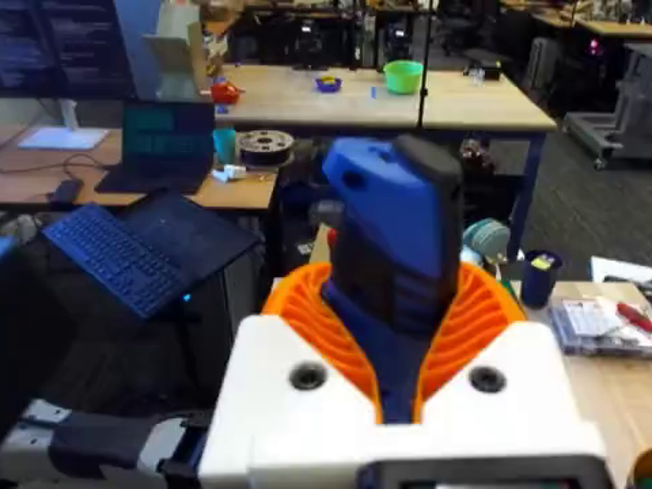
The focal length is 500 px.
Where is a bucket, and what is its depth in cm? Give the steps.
Position in the image: (401, 69)
Opposite edges: (386, 76), (421, 76)
Size in the image = 421 - 386 = 35 px
True size ≈ 18.0 cm
Distance = focal length · true size / size in the image = 500 · 18.0 / 35 = 257.1 cm
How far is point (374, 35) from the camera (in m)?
4.15
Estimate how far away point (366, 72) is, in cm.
287.2
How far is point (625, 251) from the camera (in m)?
2.75
